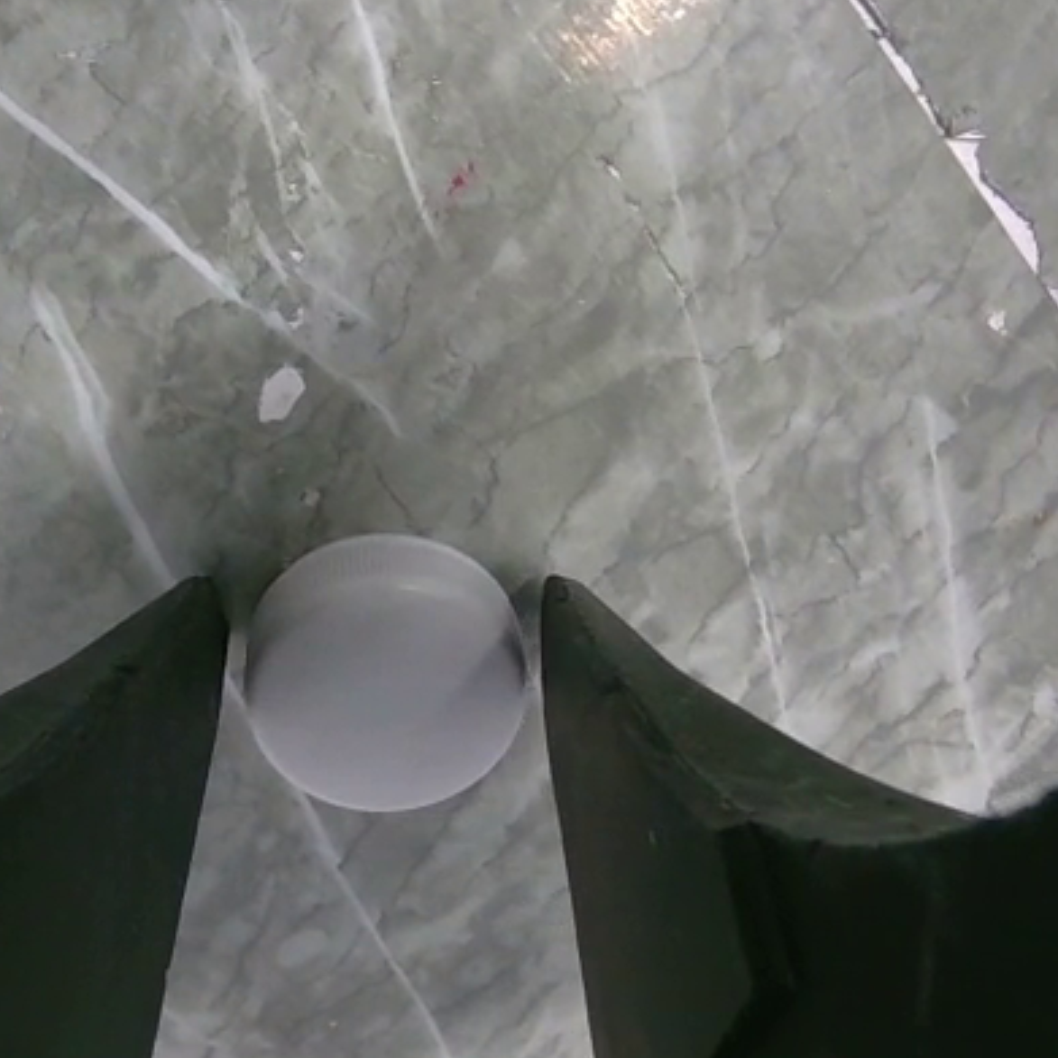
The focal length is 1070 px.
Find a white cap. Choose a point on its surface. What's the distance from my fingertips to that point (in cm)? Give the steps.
Where the fingertips would meet: at (374, 597), depth ≈ 14.9 cm
White cap: at (382, 688), depth ≈ 14.4 cm
Ahead = object depth − fingertip depth = 14.4 − 14.9 = -0.5 cm
Right of the fingertips ≈ 0.1 cm
Down from the fingertips ≈ 1.2 cm
Distance = √(ahead² + right² + down²) = √((-0.5)² + 0.1² + 1.2²) = 1.3 cm
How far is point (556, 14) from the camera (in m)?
0.124
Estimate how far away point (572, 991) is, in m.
0.187
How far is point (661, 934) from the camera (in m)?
0.070
